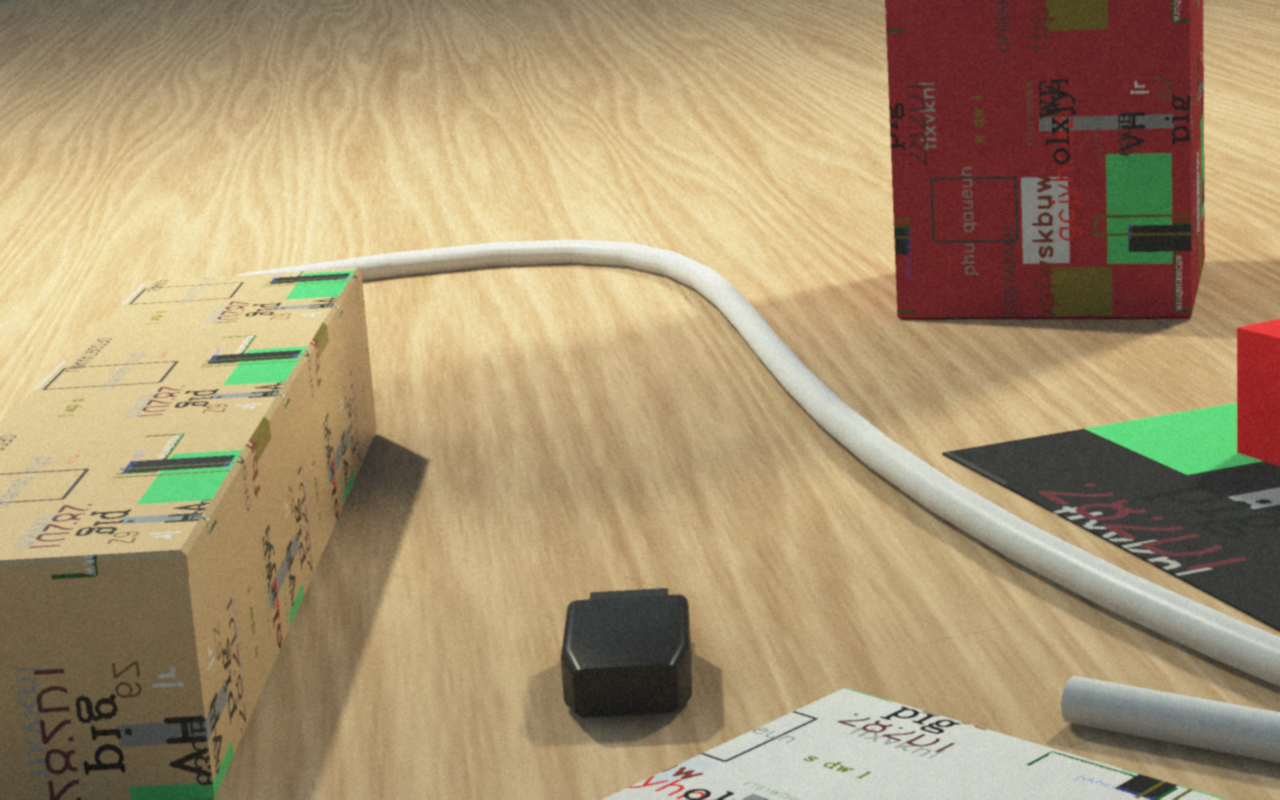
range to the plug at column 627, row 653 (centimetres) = 34.8
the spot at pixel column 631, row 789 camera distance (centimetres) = 30.1
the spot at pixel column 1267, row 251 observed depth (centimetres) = 63.3
